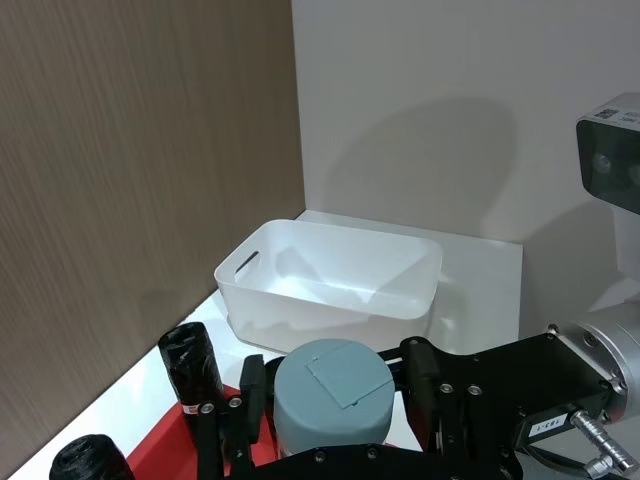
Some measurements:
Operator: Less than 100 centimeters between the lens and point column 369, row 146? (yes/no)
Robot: Yes
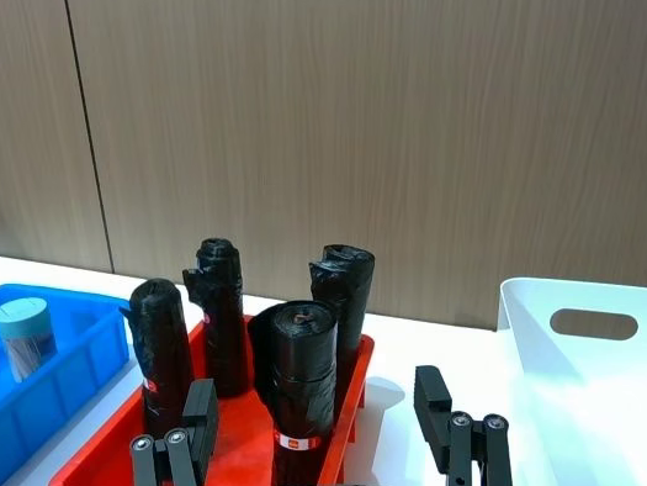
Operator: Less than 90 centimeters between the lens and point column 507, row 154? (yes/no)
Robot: Yes
